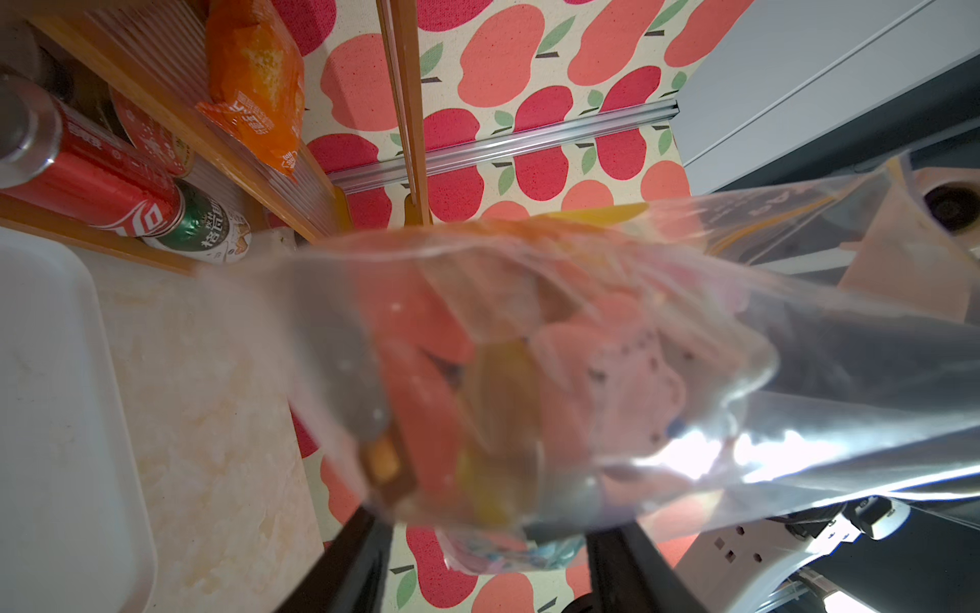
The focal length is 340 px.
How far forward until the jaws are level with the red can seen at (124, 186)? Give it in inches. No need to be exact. 7 inches.
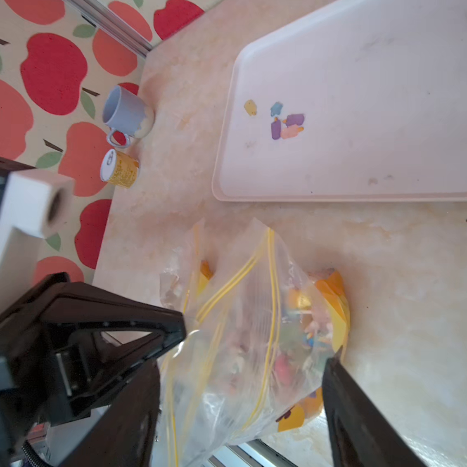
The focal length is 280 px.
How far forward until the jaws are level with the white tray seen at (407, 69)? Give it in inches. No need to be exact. 11 inches.
